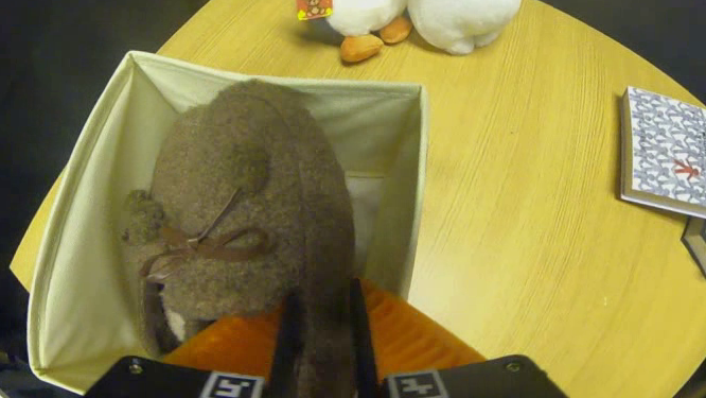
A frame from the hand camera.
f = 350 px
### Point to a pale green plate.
I don't see the pale green plate anywhere in the frame.

### Distance between the surface at (423, 254) and the fuzzy brown shoe near (258, 197) please
My estimate is 223 mm.

### Is there a wooden table in this image?
yes

### Where in the image do you see the open cream fabric storage box, and how far from the camera (in mm)?
(88, 252), 183 mm

### Kindly provide the distance between the surface at (437, 149) and the surface at (232, 317).
About 290 mm.

